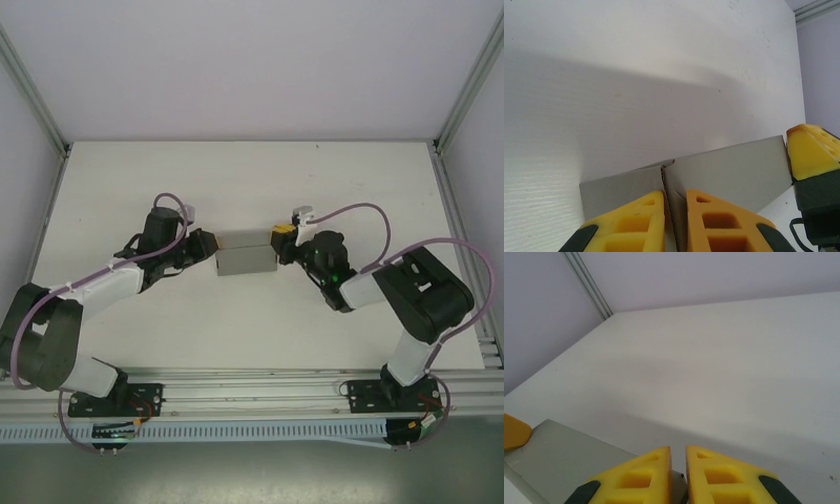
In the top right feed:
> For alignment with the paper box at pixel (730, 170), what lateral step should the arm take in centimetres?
3.2 centimetres to the right
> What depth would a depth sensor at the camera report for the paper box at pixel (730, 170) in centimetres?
12.0 centimetres
